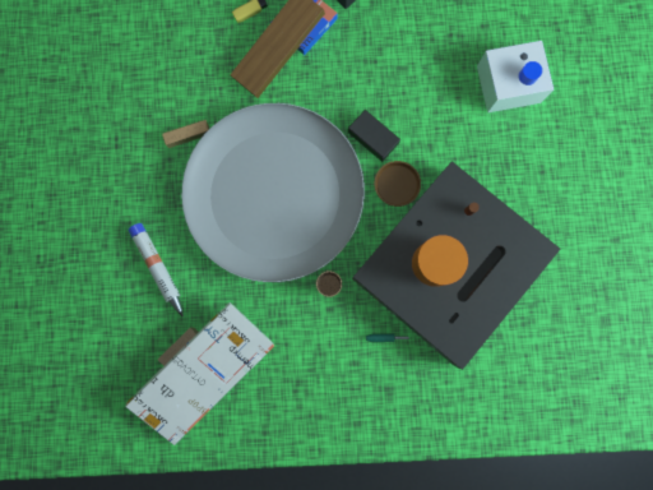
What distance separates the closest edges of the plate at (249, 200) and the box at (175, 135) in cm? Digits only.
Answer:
0.9
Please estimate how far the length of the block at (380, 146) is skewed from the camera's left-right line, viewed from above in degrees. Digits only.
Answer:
42
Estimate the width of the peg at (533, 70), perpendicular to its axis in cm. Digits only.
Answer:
2.4
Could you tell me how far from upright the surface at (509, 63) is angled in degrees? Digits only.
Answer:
90
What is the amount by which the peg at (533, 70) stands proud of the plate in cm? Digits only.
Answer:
1.7
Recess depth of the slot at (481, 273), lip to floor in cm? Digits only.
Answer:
1.8
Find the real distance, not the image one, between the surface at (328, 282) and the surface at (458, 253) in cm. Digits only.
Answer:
17.2
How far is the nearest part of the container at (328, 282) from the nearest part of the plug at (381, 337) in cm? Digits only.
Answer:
6.3
